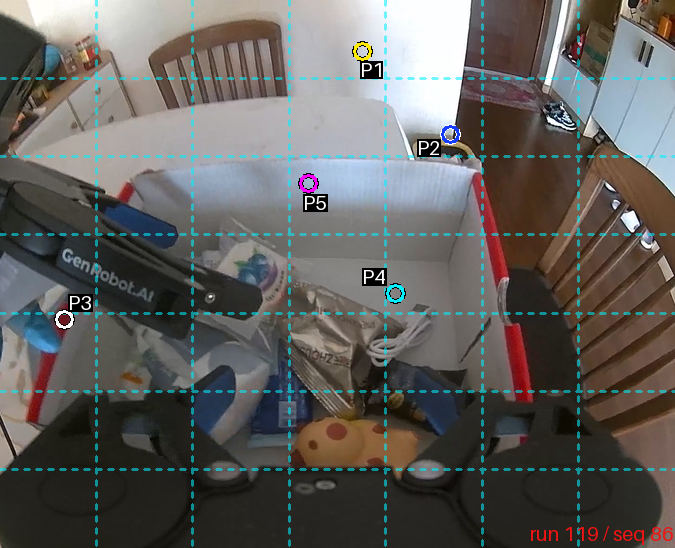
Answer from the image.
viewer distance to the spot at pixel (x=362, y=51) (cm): 98.8
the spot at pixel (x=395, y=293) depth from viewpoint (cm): 29.3
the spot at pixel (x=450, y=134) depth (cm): 123.3
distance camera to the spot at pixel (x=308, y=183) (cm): 24.9
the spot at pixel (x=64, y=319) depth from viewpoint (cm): 17.3
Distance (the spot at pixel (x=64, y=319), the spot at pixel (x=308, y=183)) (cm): 19.9
